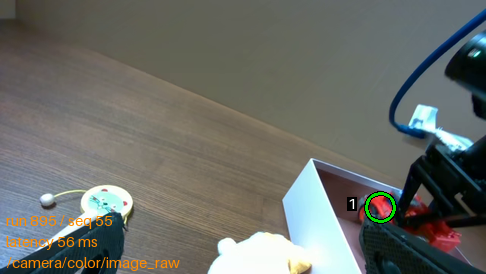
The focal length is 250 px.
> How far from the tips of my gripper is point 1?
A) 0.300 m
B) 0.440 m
A) 0.300 m
